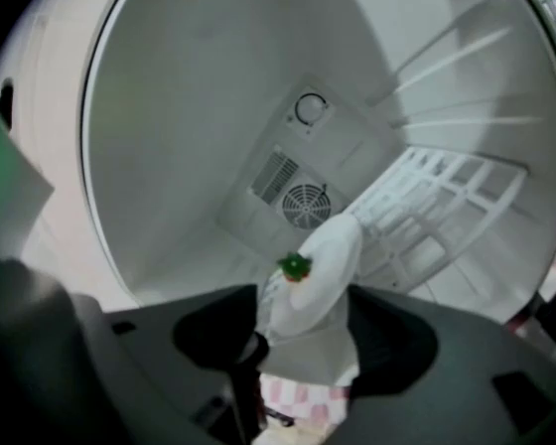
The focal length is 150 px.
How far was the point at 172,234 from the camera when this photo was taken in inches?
7.67

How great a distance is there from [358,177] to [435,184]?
125mm

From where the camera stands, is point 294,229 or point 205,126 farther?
point 294,229

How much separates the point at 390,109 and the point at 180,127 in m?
0.197

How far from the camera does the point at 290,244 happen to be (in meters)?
0.298

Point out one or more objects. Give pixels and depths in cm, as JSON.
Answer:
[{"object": "round fan vent", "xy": [304, 203], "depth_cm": 23.4}]

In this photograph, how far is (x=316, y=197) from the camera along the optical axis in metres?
0.226

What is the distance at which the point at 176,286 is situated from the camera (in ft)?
0.676

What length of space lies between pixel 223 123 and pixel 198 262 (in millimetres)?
226

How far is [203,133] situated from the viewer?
118mm

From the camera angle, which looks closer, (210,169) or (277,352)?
(210,169)

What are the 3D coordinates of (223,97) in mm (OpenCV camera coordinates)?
(-49, -104, 102)

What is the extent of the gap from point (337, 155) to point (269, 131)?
0.107 metres

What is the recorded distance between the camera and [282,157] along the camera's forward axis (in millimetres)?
218

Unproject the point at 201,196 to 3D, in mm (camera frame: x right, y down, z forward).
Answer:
(-110, -36, 203)

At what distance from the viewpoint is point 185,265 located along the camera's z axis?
0.770 ft

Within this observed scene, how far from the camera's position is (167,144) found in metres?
0.093

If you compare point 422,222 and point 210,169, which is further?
point 210,169
